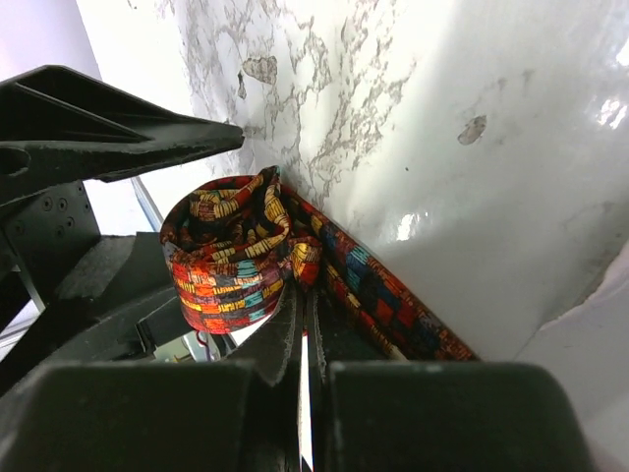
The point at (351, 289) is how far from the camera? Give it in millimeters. Around 124 mm.
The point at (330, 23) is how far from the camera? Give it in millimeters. Around 93 mm.
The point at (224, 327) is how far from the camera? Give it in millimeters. Around 148 mm.
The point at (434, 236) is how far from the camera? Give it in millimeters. Around 90 mm.
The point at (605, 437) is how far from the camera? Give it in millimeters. Around 71 mm.
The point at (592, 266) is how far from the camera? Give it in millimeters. Around 62 mm.
